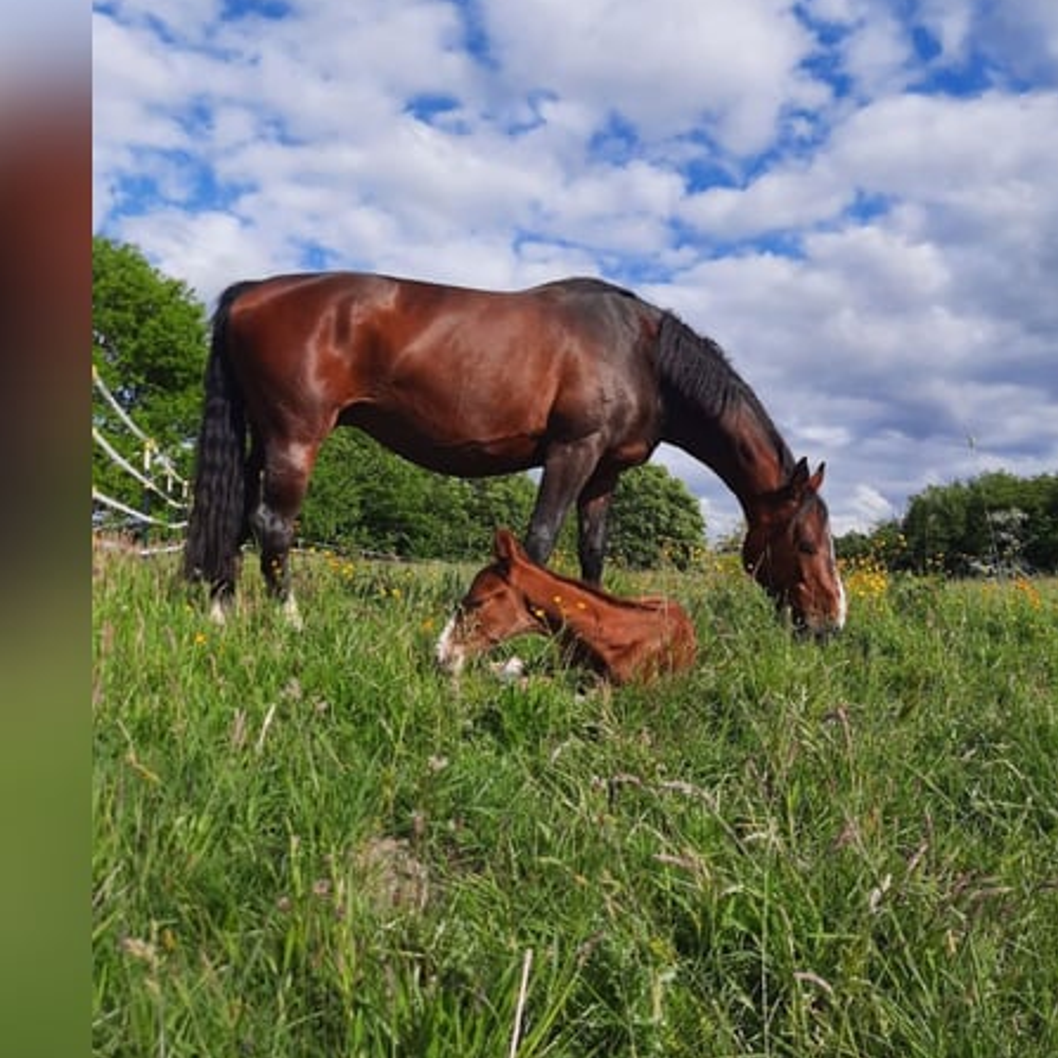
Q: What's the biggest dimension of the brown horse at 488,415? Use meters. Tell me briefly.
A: 2.3 m or so.
